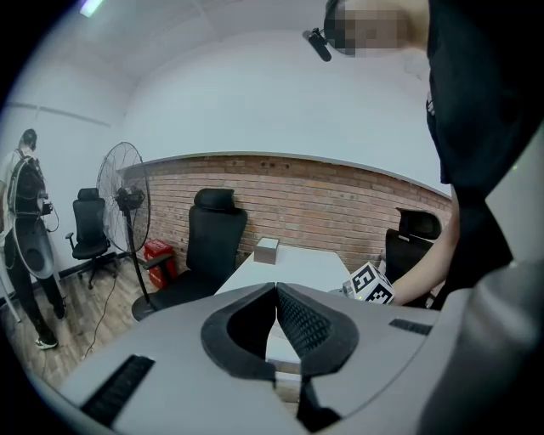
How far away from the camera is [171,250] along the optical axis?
1.134 meters

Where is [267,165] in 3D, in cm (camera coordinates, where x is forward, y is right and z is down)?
(97.3, -5.7, -42.6)

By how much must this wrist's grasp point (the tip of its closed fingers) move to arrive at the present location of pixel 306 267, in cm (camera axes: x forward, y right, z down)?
(60.4, 17.9, 23.1)

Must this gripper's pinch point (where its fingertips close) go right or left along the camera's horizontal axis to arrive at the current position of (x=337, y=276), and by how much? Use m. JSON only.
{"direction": "right", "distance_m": 0.333}

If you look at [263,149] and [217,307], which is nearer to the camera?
[217,307]

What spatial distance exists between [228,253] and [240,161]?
75.2cm

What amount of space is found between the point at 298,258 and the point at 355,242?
0.544 metres

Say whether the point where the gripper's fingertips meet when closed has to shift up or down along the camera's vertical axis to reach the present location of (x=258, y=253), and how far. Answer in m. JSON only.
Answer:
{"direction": "down", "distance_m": 0.142}

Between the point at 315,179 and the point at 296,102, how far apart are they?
0.610 meters

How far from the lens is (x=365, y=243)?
3.131ft

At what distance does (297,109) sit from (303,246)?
1.061 meters

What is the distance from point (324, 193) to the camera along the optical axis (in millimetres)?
948

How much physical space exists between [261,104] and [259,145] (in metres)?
0.348

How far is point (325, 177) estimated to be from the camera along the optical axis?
0.929 m

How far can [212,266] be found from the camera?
92.5 cm

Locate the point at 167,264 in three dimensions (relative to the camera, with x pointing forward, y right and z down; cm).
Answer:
(109.9, -114.0, 49.2)

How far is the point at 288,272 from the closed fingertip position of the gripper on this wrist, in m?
0.584

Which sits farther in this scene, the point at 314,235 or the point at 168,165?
the point at 168,165

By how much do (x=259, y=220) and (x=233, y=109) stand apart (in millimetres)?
937

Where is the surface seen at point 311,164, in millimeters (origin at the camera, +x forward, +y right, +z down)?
(929, 286, -422)

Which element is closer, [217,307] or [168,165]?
[217,307]

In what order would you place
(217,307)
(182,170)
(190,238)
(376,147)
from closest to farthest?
(217,307)
(376,147)
(190,238)
(182,170)

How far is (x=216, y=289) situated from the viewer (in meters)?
0.805

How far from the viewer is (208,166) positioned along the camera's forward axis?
103.6cm

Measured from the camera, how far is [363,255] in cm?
96.8

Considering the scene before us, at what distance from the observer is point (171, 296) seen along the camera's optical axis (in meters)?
0.625

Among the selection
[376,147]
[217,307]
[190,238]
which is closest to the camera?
[217,307]
